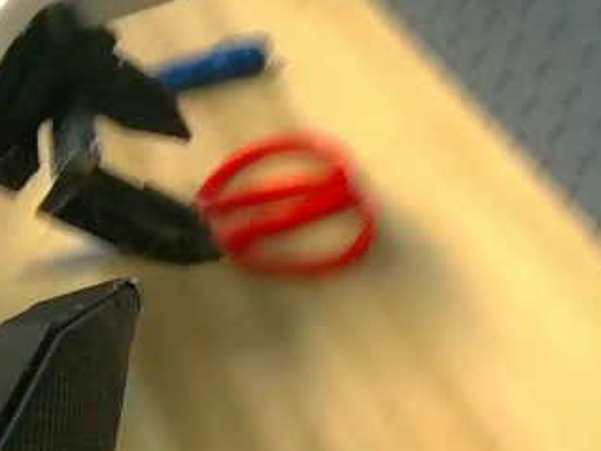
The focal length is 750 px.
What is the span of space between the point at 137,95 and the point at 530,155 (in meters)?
0.22

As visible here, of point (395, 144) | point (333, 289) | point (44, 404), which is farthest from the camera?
point (395, 144)

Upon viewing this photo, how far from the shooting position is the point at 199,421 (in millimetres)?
297

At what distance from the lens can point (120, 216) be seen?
273mm

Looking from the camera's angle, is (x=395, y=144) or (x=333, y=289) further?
(x=395, y=144)

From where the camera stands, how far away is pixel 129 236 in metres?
0.28

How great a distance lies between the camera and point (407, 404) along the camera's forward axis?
1.008 feet

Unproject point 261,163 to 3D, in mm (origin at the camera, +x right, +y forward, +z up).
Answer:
(-20, 405, 34)

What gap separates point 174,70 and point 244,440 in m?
0.23

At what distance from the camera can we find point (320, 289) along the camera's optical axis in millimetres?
347

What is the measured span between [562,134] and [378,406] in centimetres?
17.1

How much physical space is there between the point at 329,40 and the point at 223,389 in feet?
0.87

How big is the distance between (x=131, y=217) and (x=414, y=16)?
10.75 inches

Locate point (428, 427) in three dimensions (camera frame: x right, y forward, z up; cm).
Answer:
(5.3, 30.1, -8.3)

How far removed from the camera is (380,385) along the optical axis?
1.027 ft

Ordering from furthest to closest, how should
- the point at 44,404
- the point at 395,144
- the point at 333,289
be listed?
the point at 395,144, the point at 333,289, the point at 44,404

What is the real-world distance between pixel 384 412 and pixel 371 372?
0.76 inches

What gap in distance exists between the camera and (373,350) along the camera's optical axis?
0.33 meters

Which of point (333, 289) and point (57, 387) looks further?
point (333, 289)

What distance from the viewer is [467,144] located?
42.2 centimetres

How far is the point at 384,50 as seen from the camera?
0.48 metres

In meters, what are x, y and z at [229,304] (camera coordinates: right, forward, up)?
(-0.032, 0.338, -0.036)

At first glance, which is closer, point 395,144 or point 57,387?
point 57,387
